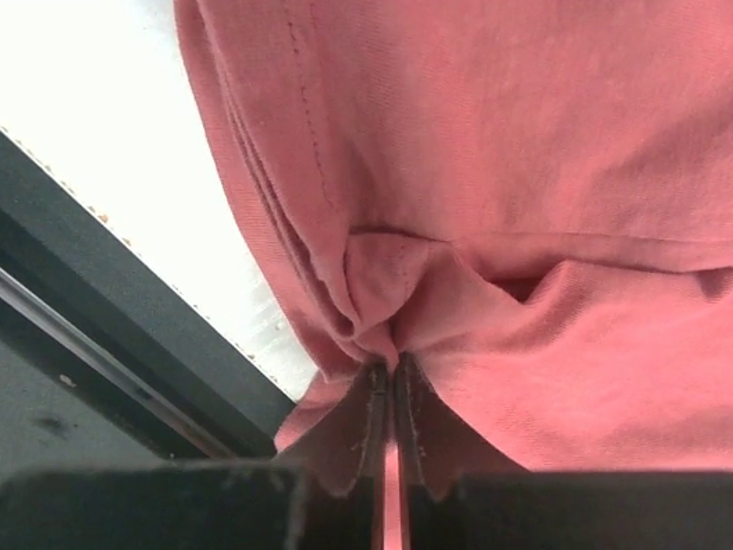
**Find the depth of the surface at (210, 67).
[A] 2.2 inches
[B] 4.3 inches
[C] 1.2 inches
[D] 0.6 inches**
B

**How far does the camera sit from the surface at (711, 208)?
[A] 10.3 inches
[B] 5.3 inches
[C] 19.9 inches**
B

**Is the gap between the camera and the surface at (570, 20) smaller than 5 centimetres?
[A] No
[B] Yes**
A

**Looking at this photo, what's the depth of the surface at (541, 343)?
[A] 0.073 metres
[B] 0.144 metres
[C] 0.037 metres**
B

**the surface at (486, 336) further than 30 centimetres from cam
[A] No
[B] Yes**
A

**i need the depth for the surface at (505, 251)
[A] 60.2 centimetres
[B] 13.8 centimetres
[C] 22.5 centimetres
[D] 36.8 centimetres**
B

